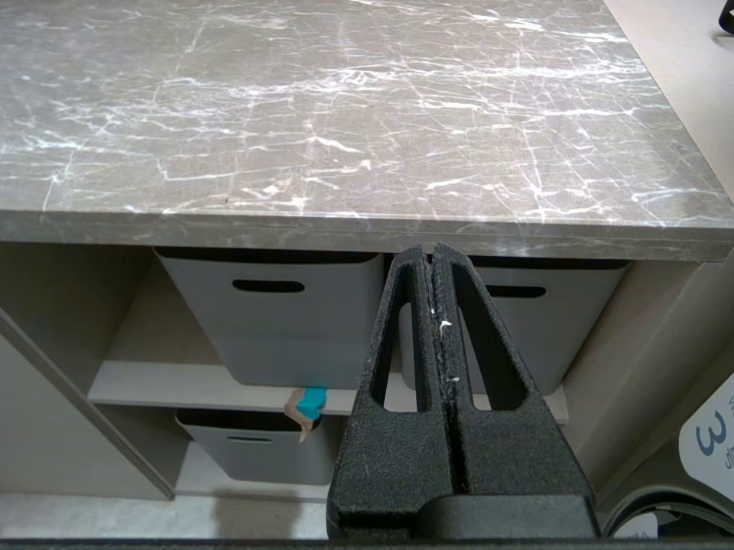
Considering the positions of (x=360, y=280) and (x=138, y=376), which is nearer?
(x=360, y=280)

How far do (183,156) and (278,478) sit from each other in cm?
80.9

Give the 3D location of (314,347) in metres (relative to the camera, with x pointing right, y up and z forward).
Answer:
(-0.069, -0.097, 0.666)

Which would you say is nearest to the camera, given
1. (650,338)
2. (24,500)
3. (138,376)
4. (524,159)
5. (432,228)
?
(432,228)

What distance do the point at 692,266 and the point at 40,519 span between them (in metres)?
1.304

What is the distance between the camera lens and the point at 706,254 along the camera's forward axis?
0.382 metres

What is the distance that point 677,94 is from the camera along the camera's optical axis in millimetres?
489

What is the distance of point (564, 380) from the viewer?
727 mm

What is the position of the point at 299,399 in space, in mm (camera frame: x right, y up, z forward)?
(-101, -186, 747)

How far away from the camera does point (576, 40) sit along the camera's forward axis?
577mm

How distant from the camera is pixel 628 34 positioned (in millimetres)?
587

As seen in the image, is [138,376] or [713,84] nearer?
[713,84]

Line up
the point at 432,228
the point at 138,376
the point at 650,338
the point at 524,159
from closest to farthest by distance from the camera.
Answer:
the point at 432,228, the point at 524,159, the point at 650,338, the point at 138,376

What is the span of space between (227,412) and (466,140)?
64.9 cm

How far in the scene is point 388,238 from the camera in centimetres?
39.3

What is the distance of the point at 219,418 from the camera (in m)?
0.866

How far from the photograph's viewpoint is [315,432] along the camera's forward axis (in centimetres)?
84.5

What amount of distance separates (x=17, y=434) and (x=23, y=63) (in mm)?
614

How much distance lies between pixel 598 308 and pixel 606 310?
0.100 feet

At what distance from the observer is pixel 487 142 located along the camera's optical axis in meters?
0.440

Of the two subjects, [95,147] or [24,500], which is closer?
[95,147]

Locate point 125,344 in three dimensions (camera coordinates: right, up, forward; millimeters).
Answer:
(-400, -114, 835)

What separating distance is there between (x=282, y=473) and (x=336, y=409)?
1.199 ft
